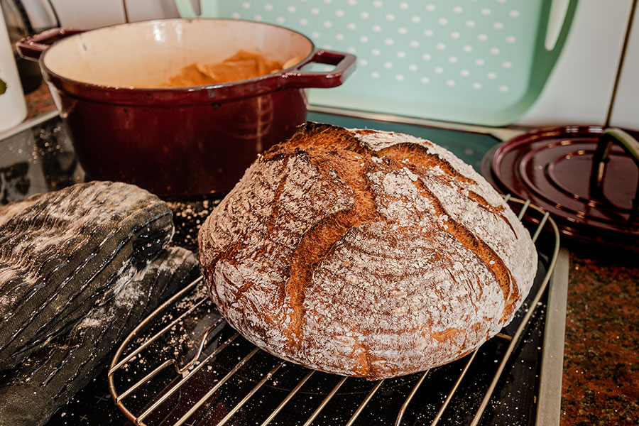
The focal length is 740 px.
How far does the pot side handle near (x=321, y=76) lie from the point of view of this shot? I'd estimate 63.6 cm.
how far apart the round bread loaf near (x=366, y=253) and the pot side handle near (x=321, y=76) My estimate is 21.0 cm.
does the round bread loaf sit further than 20 cm away from the lens
Answer yes or no. Yes.
What's farther from the viewpoint: point (x=119, y=67) or point (x=147, y=11)? Looks like point (x=147, y=11).
Less than 90 cm between the lens and point (x=504, y=301)? Answer yes or no. Yes.
